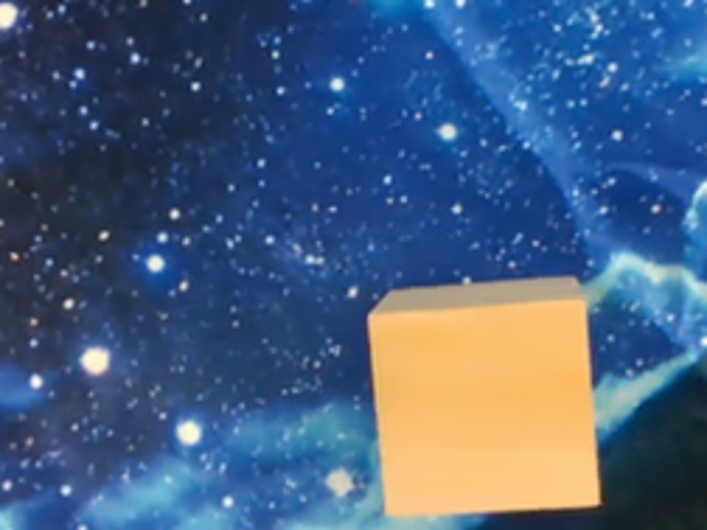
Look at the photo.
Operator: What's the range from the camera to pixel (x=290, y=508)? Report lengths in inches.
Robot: Approx. 16.7 inches.
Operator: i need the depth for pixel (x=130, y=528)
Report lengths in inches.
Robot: Approx. 17.0 inches.
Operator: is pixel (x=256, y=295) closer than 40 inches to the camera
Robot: Yes.
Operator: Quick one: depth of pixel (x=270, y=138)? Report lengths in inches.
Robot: Approx. 16.2 inches.
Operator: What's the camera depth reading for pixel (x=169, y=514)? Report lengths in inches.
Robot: Approx. 16.9 inches.
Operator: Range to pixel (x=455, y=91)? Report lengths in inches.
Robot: Approx. 15.8 inches.
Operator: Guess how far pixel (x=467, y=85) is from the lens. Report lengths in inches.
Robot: Approx. 15.8 inches.
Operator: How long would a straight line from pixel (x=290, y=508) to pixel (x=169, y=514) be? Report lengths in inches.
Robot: Approx. 1.6 inches.
